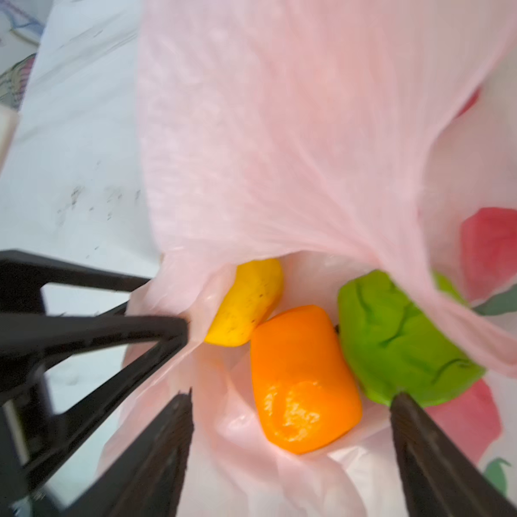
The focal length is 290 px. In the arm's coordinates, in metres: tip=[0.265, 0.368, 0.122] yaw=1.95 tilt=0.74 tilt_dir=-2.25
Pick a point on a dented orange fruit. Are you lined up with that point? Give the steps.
Dented orange fruit: pixel (309, 406)
Spot straight below the gripper: (334, 375)
Error right in the picture ≈ -0.011 m
Error up in the picture ≈ -0.013 m
Picture right, in the arm's axes = (cos(yaw), sin(yaw)) = (cos(1.95), sin(1.95)) = (-0.370, 0.929)
Picture up, in the arm's axes = (-sin(yaw), cos(yaw)) = (-0.929, -0.370)
Move = error right · picture right + error up · picture up = -0.011 · (-0.370, 0.929) + (-0.013) · (-0.929, -0.370) = (0.016, -0.005) m
Goal = tip + move = (0.265, 0.368) + (0.016, -0.005) = (0.281, 0.363) m
Distance to move = √(0.016² + (-0.005)²) = 0.017 m
Lined up (within 0.02 m)? 0.017 < 0.02, so yes
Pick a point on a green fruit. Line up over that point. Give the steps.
Green fruit: pixel (401, 356)
Spot straight below the gripper: (334, 375)
Error right in the picture ≈ 0.032 m
Error up in the picture ≈ 0.012 m
Picture right, in the arm's axes = (cos(yaw), sin(yaw)) = (cos(1.95), sin(1.95)) = (-0.370, 0.929)
Picture up, in the arm's axes = (-sin(yaw), cos(yaw)) = (-0.929, -0.370)
Move = error right · picture right + error up · picture up = 0.032 · (-0.370, 0.929) + 0.012 · (-0.929, -0.370) = (-0.023, 0.025) m
Goal = tip + move = (0.265, 0.368) + (-0.023, 0.025) = (0.242, 0.393) m
Distance to move = √((-0.023)² + 0.025²) = 0.034 m
Lined up before moving (within 0.02 m)? 0.034 ≥ 0.02, so no
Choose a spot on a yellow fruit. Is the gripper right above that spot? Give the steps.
Yellow fruit: pixel (252, 298)
Spot straight below the gripper: (334, 375)
Error right in the picture ≈ -0.051 m
Error up in the picture ≈ 0.035 m
Picture right, in the arm's axes = (cos(yaw), sin(yaw)) = (cos(1.95), sin(1.95)) = (-0.370, 0.929)
Picture up, in the arm's axes = (-sin(yaw), cos(yaw)) = (-0.929, -0.370)
Move = error right · picture right + error up · picture up = -0.051 · (-0.370, 0.929) + 0.035 · (-0.929, -0.370) = (-0.014, -0.060) m
Goal = tip + move = (0.265, 0.368) + (-0.014, -0.060) = (0.251, 0.308) m
Distance to move = √((-0.014)² + (-0.060)²) = 0.062 m
Lined up (within 0.02 m)? 0.062 ≥ 0.02, so no
